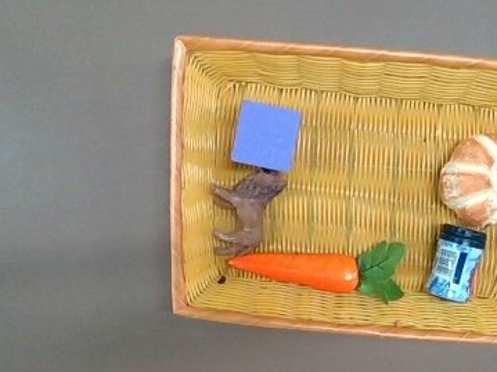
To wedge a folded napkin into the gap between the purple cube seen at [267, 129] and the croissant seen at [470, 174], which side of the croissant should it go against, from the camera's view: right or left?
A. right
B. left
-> B
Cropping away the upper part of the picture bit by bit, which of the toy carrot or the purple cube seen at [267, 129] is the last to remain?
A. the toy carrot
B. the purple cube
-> A
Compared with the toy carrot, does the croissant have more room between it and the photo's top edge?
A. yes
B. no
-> B
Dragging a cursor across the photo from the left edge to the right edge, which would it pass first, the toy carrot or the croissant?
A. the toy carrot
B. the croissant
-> A
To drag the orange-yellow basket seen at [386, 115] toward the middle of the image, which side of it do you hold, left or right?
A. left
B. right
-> A
